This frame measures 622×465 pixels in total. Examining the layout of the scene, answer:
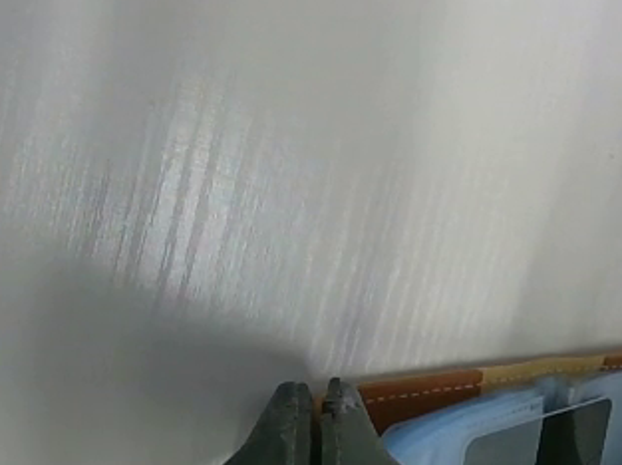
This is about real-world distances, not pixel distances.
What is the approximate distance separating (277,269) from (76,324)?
37 mm

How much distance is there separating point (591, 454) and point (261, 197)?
4.71 inches

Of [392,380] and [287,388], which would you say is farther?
[392,380]

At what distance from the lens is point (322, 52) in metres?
0.137

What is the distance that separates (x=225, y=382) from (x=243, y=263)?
0.022 meters

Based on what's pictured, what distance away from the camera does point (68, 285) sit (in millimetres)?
121

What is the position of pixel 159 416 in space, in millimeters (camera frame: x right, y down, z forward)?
(-27, 32, 134)

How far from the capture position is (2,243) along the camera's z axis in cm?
11.5

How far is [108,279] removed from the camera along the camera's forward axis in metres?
0.124

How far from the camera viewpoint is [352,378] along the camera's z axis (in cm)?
15.6

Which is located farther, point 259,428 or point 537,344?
point 537,344

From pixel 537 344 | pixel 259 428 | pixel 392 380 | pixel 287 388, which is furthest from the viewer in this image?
pixel 537 344

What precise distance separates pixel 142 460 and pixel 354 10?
0.286 ft

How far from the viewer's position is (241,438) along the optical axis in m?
0.144

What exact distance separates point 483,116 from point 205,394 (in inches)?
3.09

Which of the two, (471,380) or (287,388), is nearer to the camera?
(287,388)

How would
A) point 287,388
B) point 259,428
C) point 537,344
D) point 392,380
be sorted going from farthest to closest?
point 537,344 → point 392,380 → point 287,388 → point 259,428

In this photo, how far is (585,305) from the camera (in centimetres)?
19.1

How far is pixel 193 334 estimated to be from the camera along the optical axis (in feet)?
0.441

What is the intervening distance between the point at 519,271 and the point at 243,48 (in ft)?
0.276

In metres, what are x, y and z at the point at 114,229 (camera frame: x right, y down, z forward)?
(-0.031, 0.000, 0.123)

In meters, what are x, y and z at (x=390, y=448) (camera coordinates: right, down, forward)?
(0.016, 0.045, 0.158)

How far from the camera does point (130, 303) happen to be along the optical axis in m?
0.127
